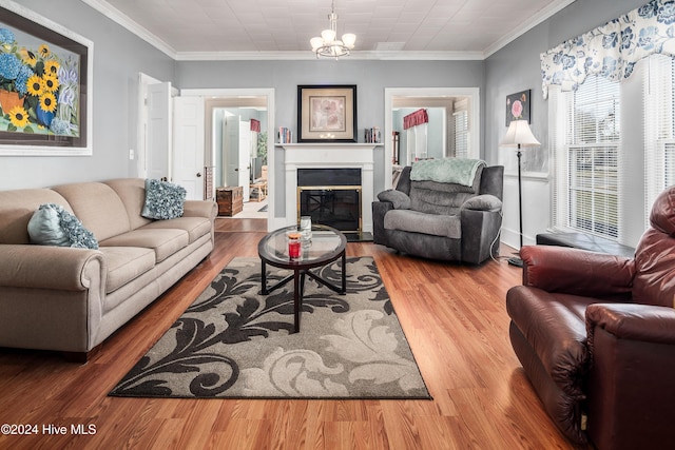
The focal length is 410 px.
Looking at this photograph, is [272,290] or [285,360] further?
[272,290]

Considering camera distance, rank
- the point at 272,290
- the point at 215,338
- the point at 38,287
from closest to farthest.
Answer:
the point at 38,287, the point at 215,338, the point at 272,290

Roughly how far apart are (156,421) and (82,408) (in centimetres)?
36

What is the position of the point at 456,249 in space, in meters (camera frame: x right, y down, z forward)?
(1.20, 0.25, 4.16)

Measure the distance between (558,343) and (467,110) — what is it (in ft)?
18.6

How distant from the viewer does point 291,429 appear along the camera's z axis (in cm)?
163

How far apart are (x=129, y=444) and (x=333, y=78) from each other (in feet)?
18.2

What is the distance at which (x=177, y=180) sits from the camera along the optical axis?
19.7 ft

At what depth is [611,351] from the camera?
4.33 feet

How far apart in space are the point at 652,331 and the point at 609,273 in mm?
781

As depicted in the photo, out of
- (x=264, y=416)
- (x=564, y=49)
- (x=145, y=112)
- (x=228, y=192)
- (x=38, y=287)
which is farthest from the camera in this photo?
(x=228, y=192)

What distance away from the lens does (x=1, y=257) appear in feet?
6.84

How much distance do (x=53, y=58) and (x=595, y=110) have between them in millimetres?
4631

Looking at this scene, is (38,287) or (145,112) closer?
(38,287)

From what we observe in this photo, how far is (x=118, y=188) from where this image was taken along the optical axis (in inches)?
157

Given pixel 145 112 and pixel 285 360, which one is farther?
pixel 145 112

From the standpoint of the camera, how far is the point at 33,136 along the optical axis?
315cm

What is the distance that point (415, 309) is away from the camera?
301cm

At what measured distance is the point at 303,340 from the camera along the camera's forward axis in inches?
95.7

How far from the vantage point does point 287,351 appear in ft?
7.52

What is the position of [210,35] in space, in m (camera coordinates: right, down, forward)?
(-1.61, -2.40, 5.19)

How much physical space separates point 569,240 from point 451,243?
1.15 metres

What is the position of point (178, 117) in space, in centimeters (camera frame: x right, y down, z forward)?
(-231, -157, 598)
